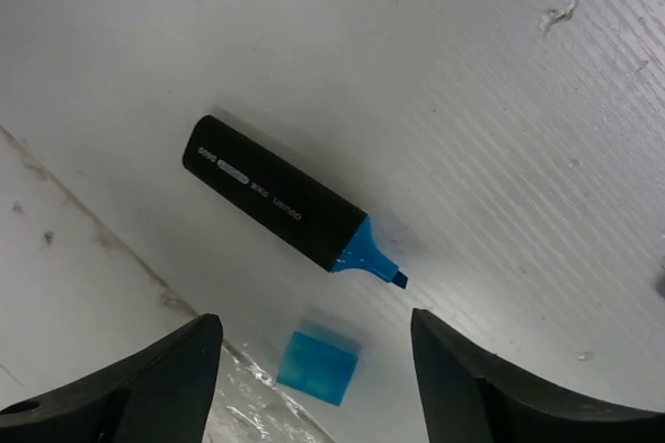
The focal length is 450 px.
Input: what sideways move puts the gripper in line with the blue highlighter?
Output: 16 millimetres to the left
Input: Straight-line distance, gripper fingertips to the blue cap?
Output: 50 millimetres
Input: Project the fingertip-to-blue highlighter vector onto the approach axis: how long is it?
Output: 41 millimetres
